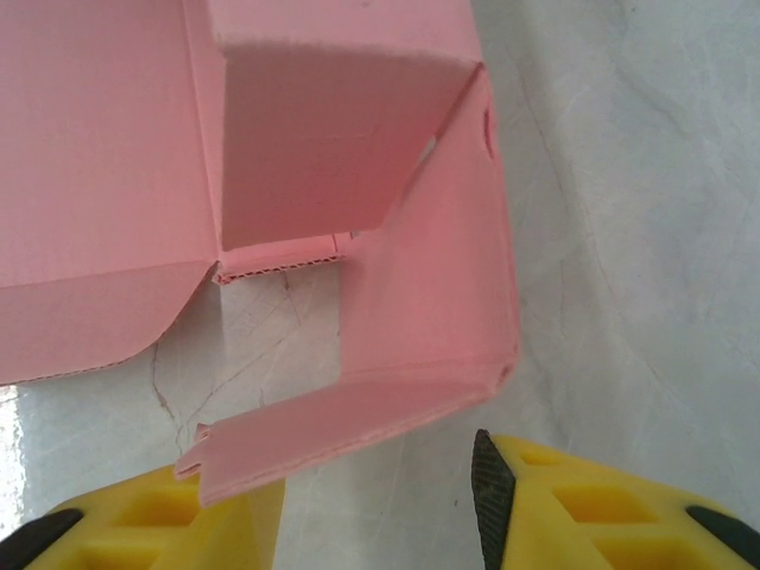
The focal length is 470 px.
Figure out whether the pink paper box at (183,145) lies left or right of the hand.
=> left
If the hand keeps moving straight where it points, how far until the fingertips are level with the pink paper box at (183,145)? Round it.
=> 10 centimeters
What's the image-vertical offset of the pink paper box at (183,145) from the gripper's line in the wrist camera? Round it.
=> up by 5 centimeters
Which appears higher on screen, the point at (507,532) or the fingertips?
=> the fingertips
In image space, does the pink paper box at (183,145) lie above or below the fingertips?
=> above
